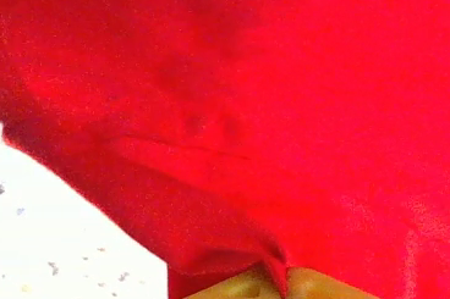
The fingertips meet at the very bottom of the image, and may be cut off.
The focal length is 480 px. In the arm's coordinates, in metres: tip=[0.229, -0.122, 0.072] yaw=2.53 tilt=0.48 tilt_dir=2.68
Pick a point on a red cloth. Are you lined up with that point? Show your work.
Red cloth: pixel (225, 26)
Where the gripper would land: (202, 179)
Error right in the picture ≈ 0.012 m
Error up in the picture ≈ 0.042 m
Picture right, in the arm's axes = (cos(yaw), sin(yaw)) = (cos(2.53), sin(2.53)) = (-0.819, 0.574)
Picture up, in the arm's axes = (-sin(yaw), cos(yaw)) = (-0.574, -0.819)
Move = error right * picture right + error up * picture up = 0.012 * (-0.819, 0.574) + 0.042 * (-0.574, -0.819) = (-0.034, -0.028) m
Goal = tip + move = (0.229, -0.122) + (-0.034, -0.028) = (0.195, -0.150) m
Length of the move = sqrt((-0.034)^2 + (-0.028)^2) = 0.044 m
Lined up (within 0.02 m)? 0.044 >= 0.02, so no
